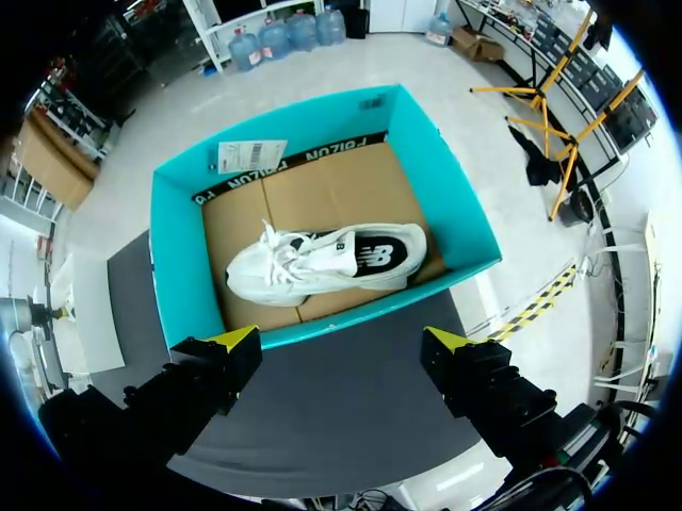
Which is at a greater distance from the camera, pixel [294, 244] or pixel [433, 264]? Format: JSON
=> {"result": "pixel [433, 264]"}
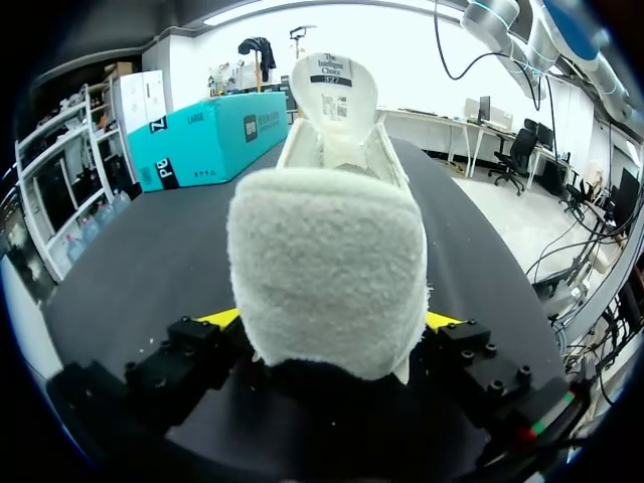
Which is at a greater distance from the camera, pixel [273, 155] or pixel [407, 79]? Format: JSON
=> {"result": "pixel [407, 79]"}
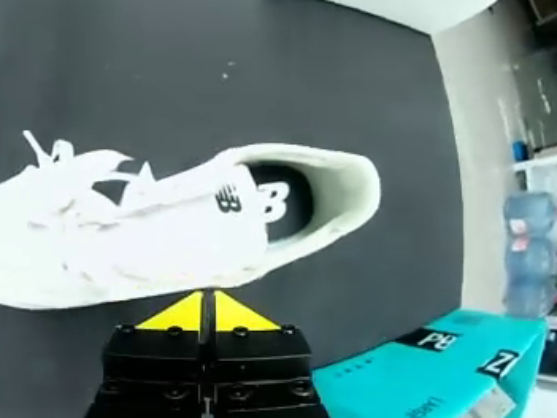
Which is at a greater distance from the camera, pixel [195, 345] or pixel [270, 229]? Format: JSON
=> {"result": "pixel [270, 229]"}
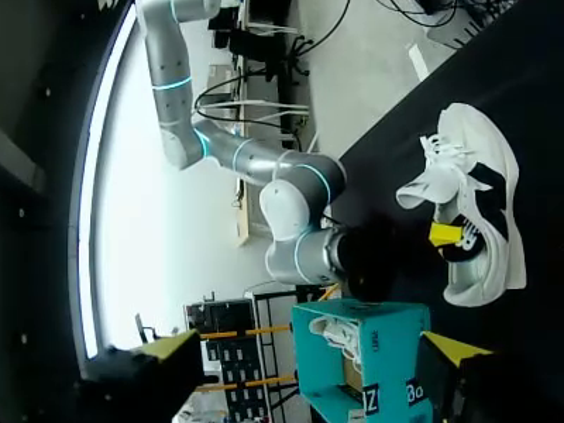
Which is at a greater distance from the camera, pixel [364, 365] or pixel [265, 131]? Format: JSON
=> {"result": "pixel [265, 131]"}
